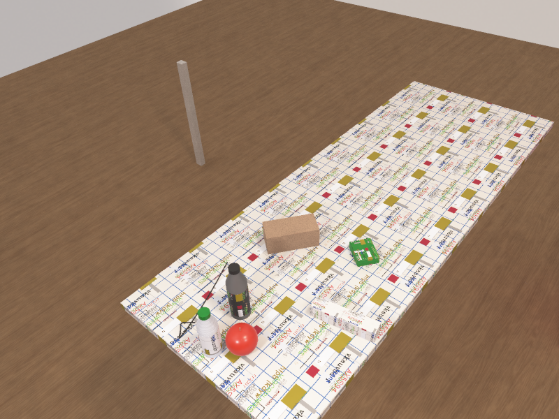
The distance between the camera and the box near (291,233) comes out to 1.5 m.
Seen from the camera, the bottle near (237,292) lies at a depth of 1.2 m.
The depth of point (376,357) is 2.2 m.
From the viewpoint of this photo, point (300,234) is 1.5 m away.
